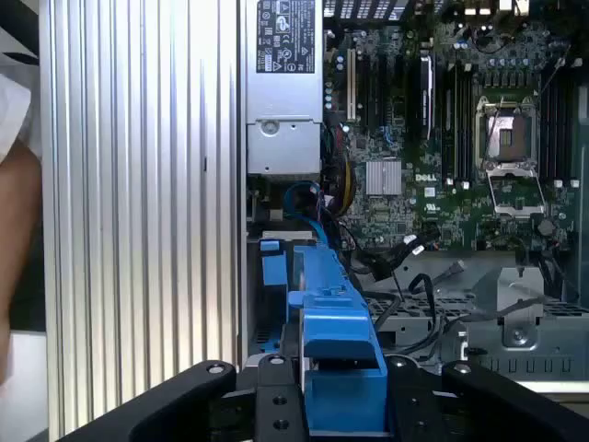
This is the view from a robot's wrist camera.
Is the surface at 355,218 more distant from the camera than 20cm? Yes
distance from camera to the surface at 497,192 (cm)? Roughly 45cm
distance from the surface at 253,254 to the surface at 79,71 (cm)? Roughly 36cm
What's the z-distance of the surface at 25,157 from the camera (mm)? Roughly 557mm
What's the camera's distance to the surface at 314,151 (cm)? Roughly 31cm
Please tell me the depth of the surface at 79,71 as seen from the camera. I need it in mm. Roughly 479mm
